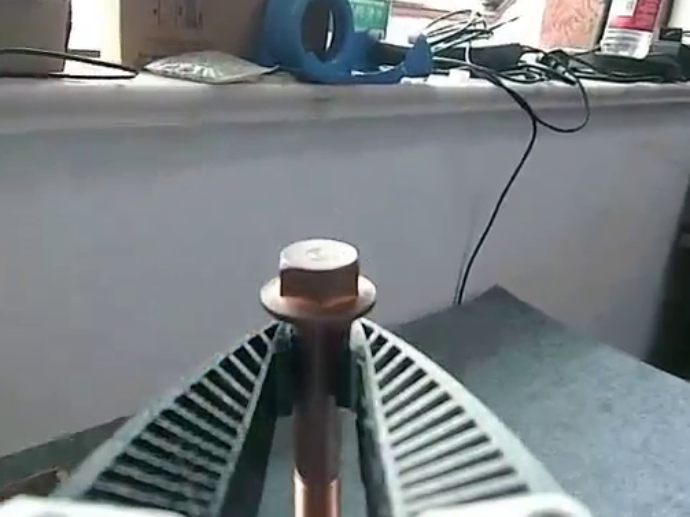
> How much larger is the depth of the spot at pixel (200,317) than that of the copper bolt at (317,386) (inches)? Tell me briefly.
About 16.1 inches.
> Find the depth of the spot at pixel (192,232). Use inches. Answer in a sentence.
Its depth is about 19.3 inches.
> How far does the camera sit from the spot at pixel (8,125) (inches)? Answer in a sentence.
I'd say 13.5 inches.
> Could you tell me how far apart the spot at pixel (111,158) and the copper bolt at (317,386) really are (inches)? Tell me briefly.
Roughly 13.8 inches.
